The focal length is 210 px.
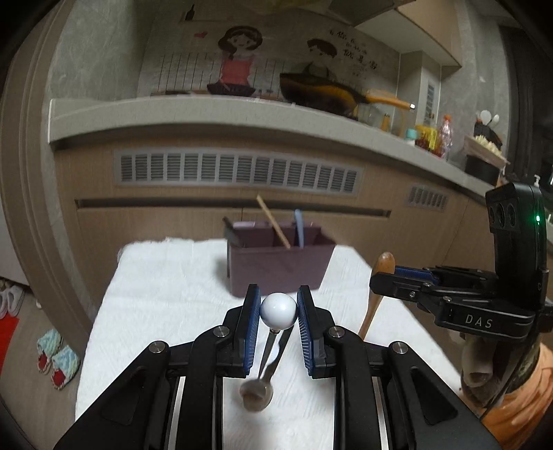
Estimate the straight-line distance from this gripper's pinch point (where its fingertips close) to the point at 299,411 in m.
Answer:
0.197

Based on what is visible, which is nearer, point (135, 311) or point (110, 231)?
point (135, 311)

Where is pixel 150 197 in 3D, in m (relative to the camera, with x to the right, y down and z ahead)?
(-0.282, -0.081, 0.409)

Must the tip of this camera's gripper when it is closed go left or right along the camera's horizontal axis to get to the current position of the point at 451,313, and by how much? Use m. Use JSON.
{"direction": "right", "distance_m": 0.108}

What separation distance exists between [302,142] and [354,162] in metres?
0.147

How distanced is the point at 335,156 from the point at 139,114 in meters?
0.438

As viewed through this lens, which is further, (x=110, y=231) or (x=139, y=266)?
(x=110, y=231)

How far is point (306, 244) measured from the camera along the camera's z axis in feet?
1.425

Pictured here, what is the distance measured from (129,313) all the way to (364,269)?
0.517 meters

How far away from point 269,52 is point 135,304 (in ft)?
3.534

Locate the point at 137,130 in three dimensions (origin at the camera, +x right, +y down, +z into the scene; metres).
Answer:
(-0.287, -0.212, 0.329)

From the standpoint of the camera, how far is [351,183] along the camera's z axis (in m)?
0.511

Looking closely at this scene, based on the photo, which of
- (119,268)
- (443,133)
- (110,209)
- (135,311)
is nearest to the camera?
(135,311)

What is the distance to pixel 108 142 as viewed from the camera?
0.317m

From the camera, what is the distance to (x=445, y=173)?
1.785 ft

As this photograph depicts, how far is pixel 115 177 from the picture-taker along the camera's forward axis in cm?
35.8

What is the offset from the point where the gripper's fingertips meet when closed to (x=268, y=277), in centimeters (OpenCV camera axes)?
(-1.4, 3.8, 22.4)

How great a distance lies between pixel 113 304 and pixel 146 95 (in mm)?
915

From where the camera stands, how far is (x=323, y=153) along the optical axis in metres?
0.456

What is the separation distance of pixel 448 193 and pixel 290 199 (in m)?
0.666

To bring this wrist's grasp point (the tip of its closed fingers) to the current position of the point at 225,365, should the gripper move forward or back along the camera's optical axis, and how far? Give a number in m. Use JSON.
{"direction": "back", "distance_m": 0.065}

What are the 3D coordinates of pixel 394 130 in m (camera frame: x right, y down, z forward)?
(0.691, -0.607, 1.004)

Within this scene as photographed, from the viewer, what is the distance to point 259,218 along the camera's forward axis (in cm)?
50.1

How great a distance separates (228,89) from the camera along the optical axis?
0.781 metres

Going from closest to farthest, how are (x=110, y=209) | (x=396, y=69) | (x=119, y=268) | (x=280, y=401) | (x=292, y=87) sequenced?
1. (x=280, y=401)
2. (x=119, y=268)
3. (x=110, y=209)
4. (x=292, y=87)
5. (x=396, y=69)

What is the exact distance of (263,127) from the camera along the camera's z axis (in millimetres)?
379

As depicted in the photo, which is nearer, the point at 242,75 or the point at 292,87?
the point at 292,87
